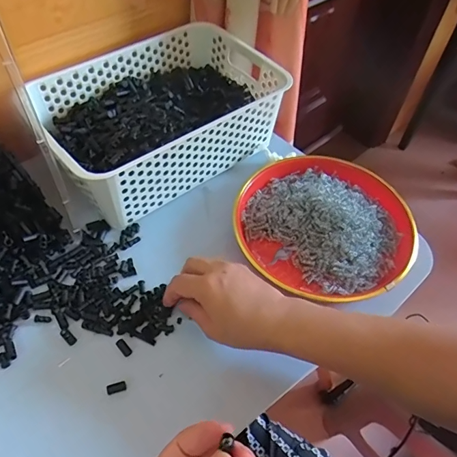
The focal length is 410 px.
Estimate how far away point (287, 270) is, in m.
0.488
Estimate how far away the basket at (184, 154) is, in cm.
56.7
